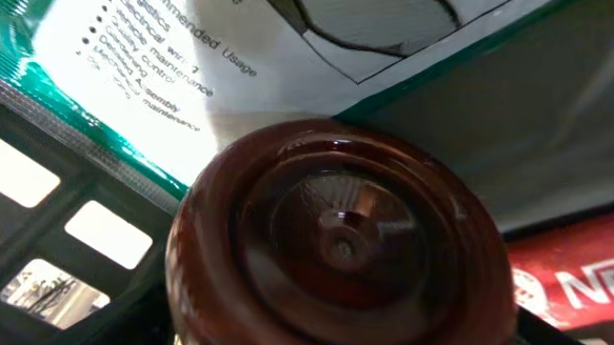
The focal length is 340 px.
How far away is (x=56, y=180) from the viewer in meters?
0.108

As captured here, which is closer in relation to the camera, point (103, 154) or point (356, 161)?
point (356, 161)

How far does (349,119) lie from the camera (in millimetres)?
80

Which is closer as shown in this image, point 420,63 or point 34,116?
point 420,63

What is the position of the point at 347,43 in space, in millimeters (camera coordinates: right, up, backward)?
(8, 25, -66)

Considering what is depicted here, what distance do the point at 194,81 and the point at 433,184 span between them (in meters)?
0.058

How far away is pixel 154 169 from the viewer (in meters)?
0.106

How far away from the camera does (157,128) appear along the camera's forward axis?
0.092m

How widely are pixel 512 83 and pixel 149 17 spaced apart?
0.075 meters

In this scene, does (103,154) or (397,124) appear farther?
(103,154)

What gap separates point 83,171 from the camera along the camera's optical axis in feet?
0.361

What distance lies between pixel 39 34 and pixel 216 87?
4.4cm

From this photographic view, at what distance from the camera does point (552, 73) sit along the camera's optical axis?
0.066m

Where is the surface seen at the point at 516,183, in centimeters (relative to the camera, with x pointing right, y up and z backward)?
(5.3, -0.3, -8.5)

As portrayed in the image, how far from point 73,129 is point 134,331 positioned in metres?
0.063

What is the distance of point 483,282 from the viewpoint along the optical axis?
6.4 cm

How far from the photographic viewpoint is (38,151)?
0.346ft
